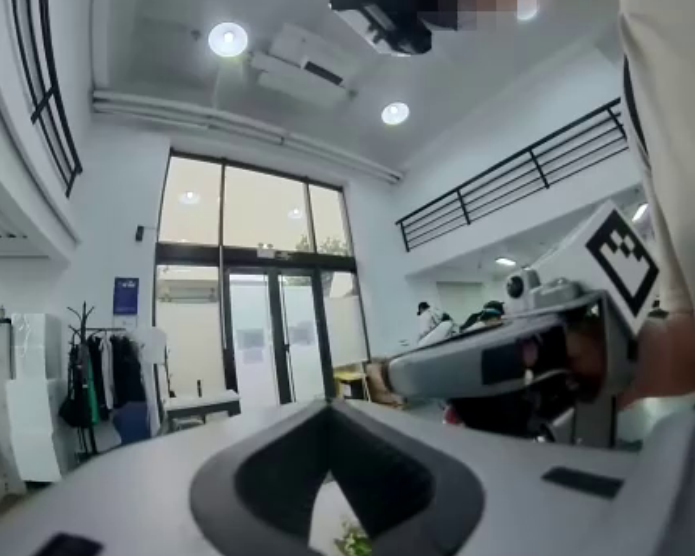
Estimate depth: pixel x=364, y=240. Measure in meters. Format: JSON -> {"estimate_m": 5.03}
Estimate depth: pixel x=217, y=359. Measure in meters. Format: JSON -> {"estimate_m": 2.94}
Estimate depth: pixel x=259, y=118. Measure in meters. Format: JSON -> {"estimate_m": 3.78}
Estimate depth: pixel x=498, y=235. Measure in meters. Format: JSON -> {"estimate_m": 3.97}
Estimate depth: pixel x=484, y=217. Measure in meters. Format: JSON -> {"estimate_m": 4.19}
